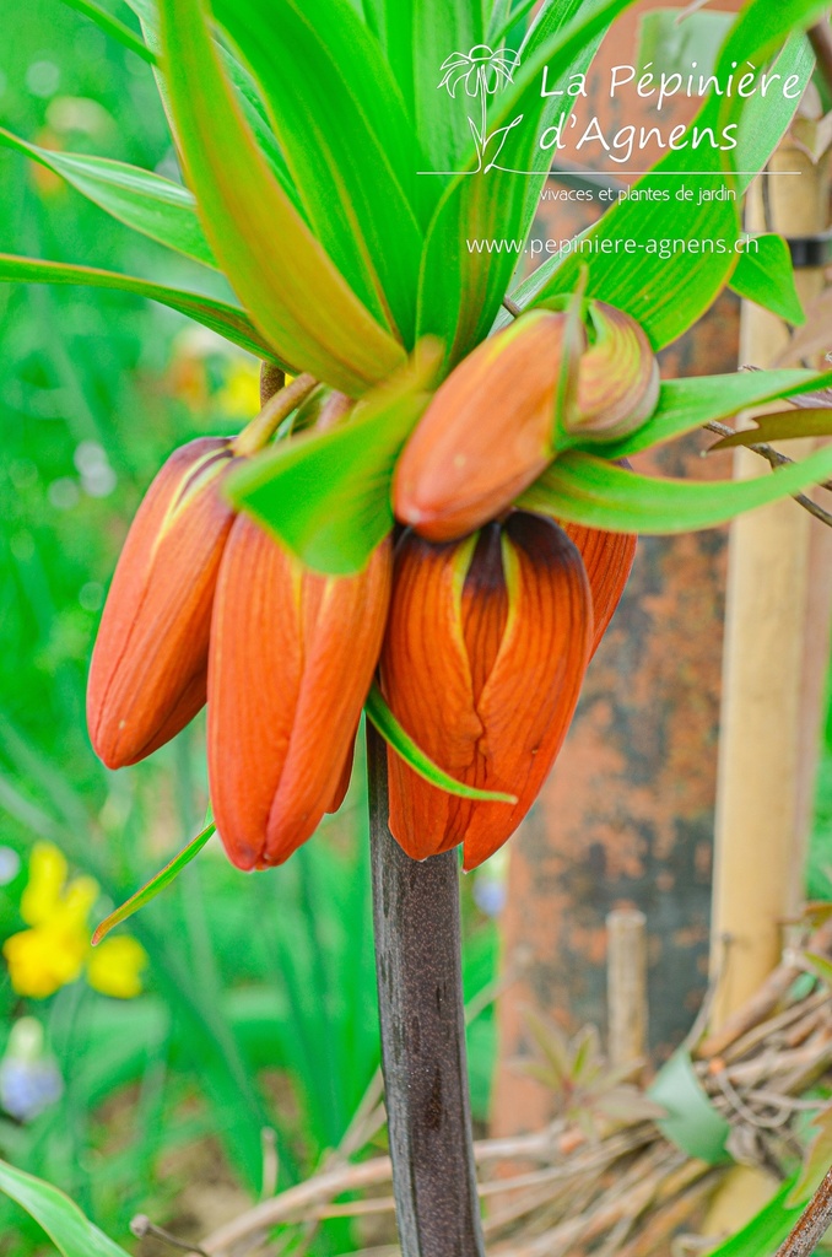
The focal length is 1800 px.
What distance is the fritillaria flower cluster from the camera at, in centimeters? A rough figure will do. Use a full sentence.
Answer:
From the lens, the fritillaria flower cluster is about 31 cm away.
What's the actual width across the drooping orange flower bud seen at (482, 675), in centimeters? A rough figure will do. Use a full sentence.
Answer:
To fit around the drooping orange flower bud seen at (482, 675), the fingers should spread 3 cm.
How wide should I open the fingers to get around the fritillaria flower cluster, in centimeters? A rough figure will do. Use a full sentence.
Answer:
A gripper closing on the fritillaria flower cluster needs an opening of about 11 cm.
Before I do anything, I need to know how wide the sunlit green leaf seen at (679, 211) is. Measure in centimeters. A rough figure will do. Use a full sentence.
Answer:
In reality, the sunlit green leaf seen at (679, 211) is 2 cm wide.
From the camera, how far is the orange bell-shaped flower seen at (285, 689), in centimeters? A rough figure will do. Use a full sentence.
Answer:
As far as I can tell, the orange bell-shaped flower seen at (285, 689) is 30 cm from the camera.
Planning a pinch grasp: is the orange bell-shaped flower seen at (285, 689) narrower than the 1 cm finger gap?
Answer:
No.
